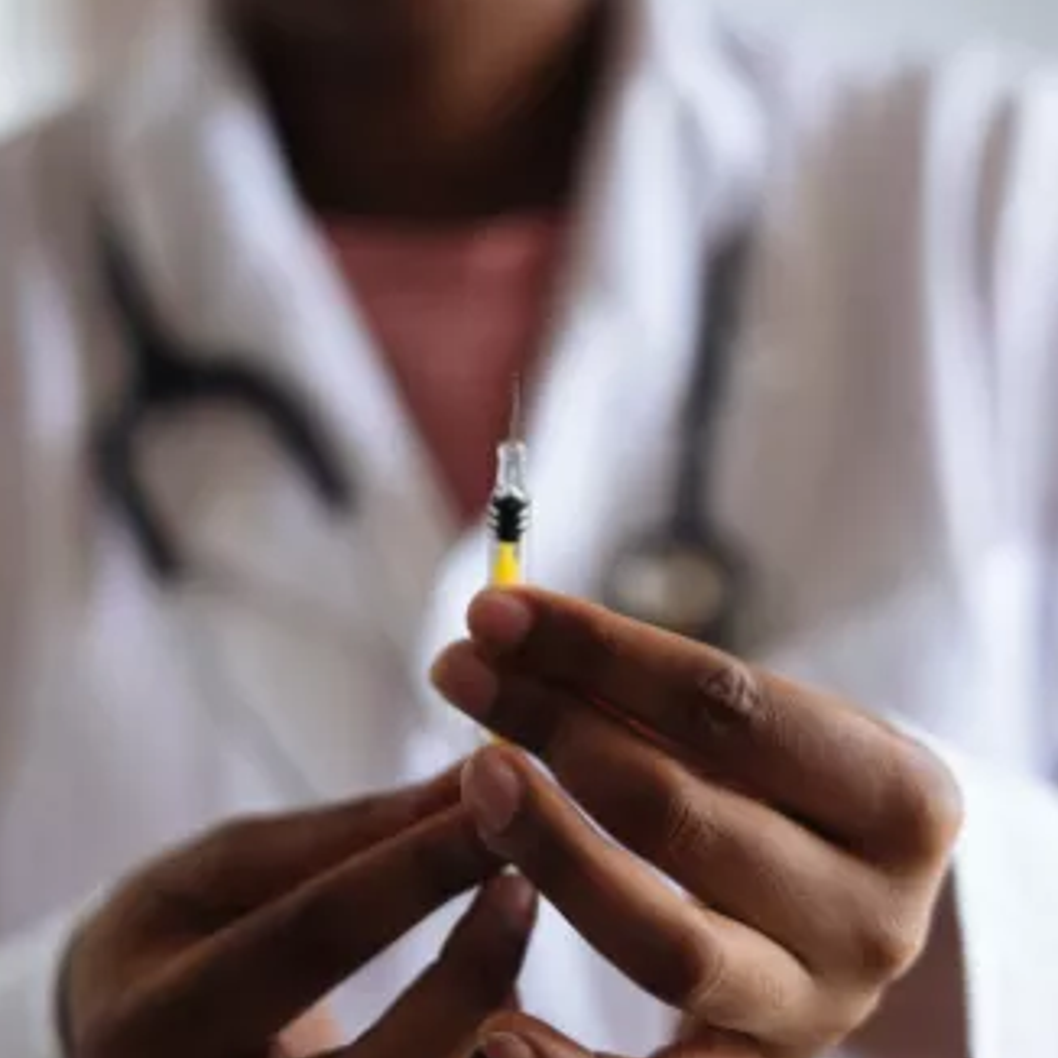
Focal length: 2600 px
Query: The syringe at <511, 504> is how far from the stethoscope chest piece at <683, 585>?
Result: 23.3 cm
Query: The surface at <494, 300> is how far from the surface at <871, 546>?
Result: 14.9 cm
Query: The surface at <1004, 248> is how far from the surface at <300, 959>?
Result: 35.3 cm
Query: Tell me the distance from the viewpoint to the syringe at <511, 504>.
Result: 54.1 cm
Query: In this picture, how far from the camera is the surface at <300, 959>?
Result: 56.4 cm
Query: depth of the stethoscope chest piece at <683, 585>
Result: 76.8 cm
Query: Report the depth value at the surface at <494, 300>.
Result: 83.6 cm
